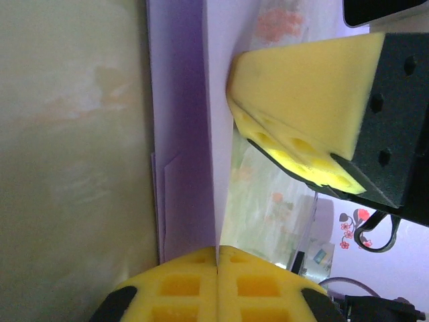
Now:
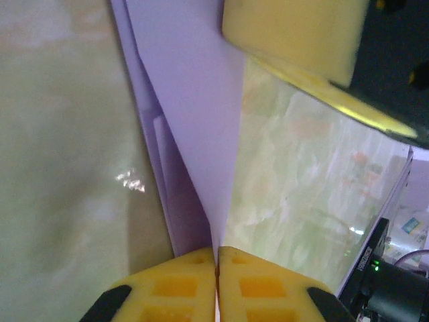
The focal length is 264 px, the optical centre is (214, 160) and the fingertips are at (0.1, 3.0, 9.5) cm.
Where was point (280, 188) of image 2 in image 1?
[234, 232]
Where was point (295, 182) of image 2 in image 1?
[244, 226]
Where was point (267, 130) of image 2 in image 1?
[229, 181]
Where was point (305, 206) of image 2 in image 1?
[249, 247]
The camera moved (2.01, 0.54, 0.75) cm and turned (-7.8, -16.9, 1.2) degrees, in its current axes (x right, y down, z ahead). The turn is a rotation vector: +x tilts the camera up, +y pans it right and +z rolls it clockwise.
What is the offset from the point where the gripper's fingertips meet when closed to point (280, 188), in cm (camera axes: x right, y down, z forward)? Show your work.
Match in image 1: (234, 232)
Lens distortion: small
Without the rotation = (234, 232) rotated by (7.8, 16.9, -1.2) degrees = (316, 197)
Parallax in x = 316 − 280 = 36 px
Pixels from centre = 316 − 214 = 102 px
Depth = (focal length × move right − pixels from centre × move ahead) ÷ parallax = (264 × 2.01 − 102 × 0.75) ÷ 36 = (530.64 − 76.5) ÷ 36 = 454.14 ÷ 36 = 12.6 cm
Right of the camera = (x − centre x) × depth ÷ focal length = (280 − 214) × 12.6 ÷ 264 = 3.1 cm
Down from the camera = (y − centre y) × depth ÷ focal length = (188 − 160) × 12.6 ÷ 264 = 1.3 cm
Offset = (right, down, depth) − fingertips = (3.1, 1.3, 12.6) − (0.1, 3.0, 9.5) = (3.0, -1.7, 3.1) cm
Between the fingers? no
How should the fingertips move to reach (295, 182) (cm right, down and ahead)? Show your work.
Match in image 1: (244, 226)
Lens distortion: small
Without the rotation = (244, 226) rotated by (7.8, 16.9, -1.2) degrees = (327, 191)
Parallax in x = 327 − 295 = 32 px
Pixels from centre = 327 − 214 = 113 px
Depth = (focal length × move right − pixels from centre × move ahead) ÷ parallax = (264 × 2.01 − 113 × 0.75) ÷ 32 = (530.64 − 84.75) ÷ 32 = 445.89 ÷ 32 = 13.9 cm
Right of the camera = (x − centre x) × depth ÷ focal length = (295 − 214) × 13.9 ÷ 264 = 4.3 cm
Down from the camera = (y − centre y) × depth ÷ focal length = (182 − 160) × 13.9 ÷ 264 = 1.2 cm
Offset = (right, down, depth) − fingertips = (4.3, 1.2, 13.9) − (0.1, 3.0, 9.5) = (4.2, -1.8, 4.4) cm
Between the fingers? no
